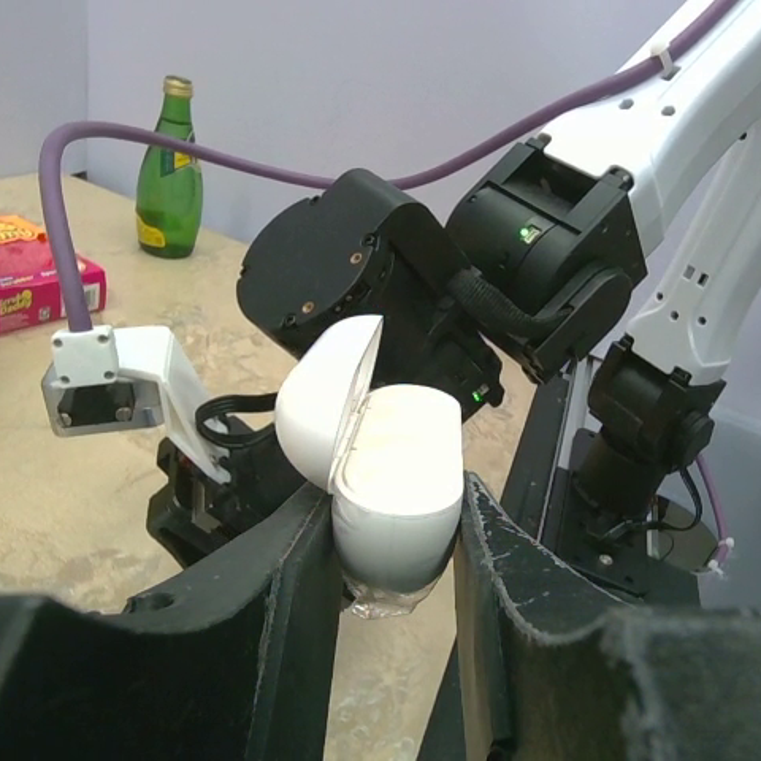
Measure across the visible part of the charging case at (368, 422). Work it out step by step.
Physical size ~ 5.3 cm
Edges: (322, 334), (443, 567)
Apparent size = sqrt((443 - 322)**2 + (567 - 334)**2) = 263 px
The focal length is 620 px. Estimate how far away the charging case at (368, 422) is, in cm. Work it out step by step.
Distance from the camera = focal length * physical size / apparent size = 620 * 5.3 / 263 = 12.5 cm
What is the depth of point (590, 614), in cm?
6.9
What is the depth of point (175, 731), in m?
0.052
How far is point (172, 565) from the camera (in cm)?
36.4
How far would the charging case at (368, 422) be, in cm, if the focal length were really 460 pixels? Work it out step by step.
Distance from the camera = focal length * physical size / apparent size = 460 * 5.3 / 263 = 9.3 cm
